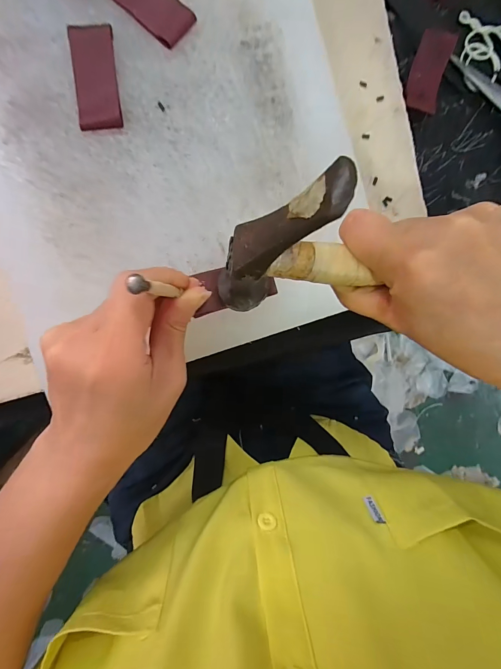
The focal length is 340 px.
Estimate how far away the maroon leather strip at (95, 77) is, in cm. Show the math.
Edge pixels: (89, 25), (101, 130)
True size: about 6.8 cm
Apparent size = sqrt((101 - 89)^2 + (130 - 25)^2) = 106 px
Distance from the camera = focal length * true size / apparent size = 340 * 6.8 / 106 = 21.8 cm
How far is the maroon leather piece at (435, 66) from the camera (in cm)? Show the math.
Edge pixels: (441, 29), (416, 110)
True size: about 7.1 cm
Apparent size = sqrt((441 - 416)^2 + (110 - 29)^2) = 85 px
Distance from the camera = focal length * true size / apparent size = 340 * 7.1 / 85 = 28.4 cm
